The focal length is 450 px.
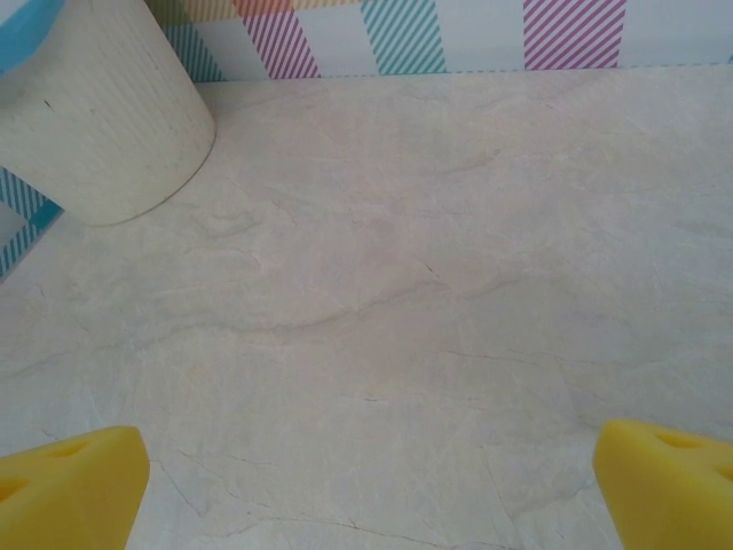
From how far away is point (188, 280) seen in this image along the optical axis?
17.52 inches

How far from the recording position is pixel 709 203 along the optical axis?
0.320m

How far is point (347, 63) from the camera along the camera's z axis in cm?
56.4

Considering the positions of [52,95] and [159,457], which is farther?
[52,95]

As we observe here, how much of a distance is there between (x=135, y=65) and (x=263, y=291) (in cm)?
26.3

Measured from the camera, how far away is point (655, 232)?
0.321m

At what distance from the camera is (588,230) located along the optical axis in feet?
1.109

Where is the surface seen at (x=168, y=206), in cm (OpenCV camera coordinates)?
(-22.5, -8.2, 52.5)

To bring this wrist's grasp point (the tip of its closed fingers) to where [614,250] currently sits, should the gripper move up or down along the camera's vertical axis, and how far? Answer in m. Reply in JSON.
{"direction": "up", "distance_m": 0.054}

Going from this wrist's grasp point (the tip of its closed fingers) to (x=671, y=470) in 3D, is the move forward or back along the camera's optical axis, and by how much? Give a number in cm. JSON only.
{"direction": "back", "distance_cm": 2.2}

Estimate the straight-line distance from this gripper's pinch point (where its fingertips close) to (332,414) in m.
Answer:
0.238

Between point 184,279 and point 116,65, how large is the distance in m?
0.211

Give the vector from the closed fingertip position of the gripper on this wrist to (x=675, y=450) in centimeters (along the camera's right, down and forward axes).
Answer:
(5.0, -0.6, -1.9)

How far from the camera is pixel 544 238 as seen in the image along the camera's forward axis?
346 mm

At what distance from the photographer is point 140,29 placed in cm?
44.6

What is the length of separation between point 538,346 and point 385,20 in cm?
39.6

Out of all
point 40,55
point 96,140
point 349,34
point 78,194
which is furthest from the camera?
point 349,34

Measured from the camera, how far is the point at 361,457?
11.72 inches

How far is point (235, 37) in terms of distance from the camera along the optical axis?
0.599 metres

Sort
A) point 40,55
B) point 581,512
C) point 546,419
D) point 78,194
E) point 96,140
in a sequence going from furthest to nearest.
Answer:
point 78,194 > point 96,140 > point 40,55 > point 546,419 > point 581,512

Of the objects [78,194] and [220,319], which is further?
[78,194]

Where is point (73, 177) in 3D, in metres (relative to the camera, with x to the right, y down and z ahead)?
(-0.301, -0.104, 0.467)

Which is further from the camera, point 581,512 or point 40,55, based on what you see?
point 40,55

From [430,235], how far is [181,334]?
239mm

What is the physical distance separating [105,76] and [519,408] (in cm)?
45.3

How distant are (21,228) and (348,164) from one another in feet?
1.652

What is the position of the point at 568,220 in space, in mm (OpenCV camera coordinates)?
(161, -43, 348)
